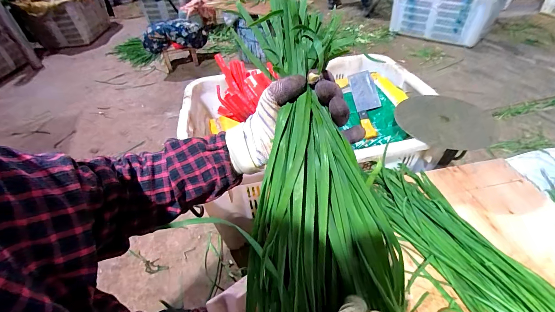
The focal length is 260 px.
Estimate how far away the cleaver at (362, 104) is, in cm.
74.5
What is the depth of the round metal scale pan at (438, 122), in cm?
61.1
